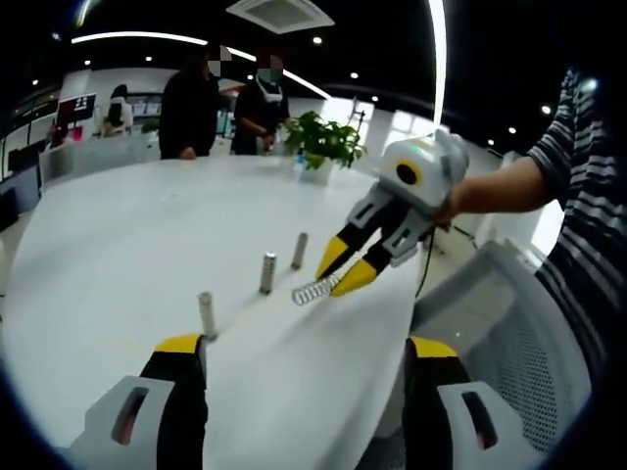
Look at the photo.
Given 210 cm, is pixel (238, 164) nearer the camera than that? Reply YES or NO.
YES
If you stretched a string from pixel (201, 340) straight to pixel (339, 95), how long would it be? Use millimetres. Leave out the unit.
6010
